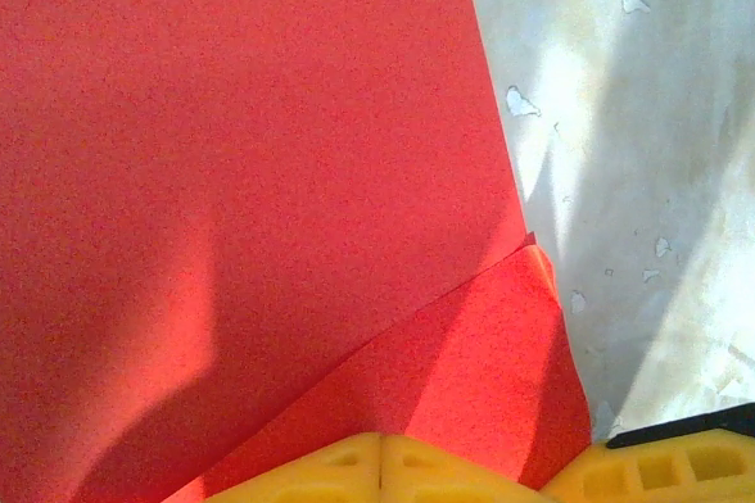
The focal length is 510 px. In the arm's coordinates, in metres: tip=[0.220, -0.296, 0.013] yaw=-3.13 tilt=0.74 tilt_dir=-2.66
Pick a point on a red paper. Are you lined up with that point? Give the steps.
Red paper: at (243, 163)
Going straight down, the gripper lands at: (374, 457)
Offset right in the image ≈ -0.025 m
Offset up in the image ≈ 0.052 m
Image right, in the arm's axes = (cos(yaw), sin(yaw)) = (cos(-3.13), sin(-3.13)) = (-1.000, -0.012)
Image up, in the arm's axes = (-sin(yaw), cos(yaw)) = (0.012, -1.000)
Move = offset right * image right + offset up * image up = -0.025 * (-1.000, -0.012) + 0.052 * (0.012, -1.000) = (0.026, -0.052) m
Target = tip + move = (0.220, -0.296) + (0.026, -0.052) = (0.246, -0.348) m
Length of the move = sqrt(0.026^2 + (-0.052)^2) = 0.058 m
Lined up (within 0.02 m)? 0.058 >= 0.02, so no
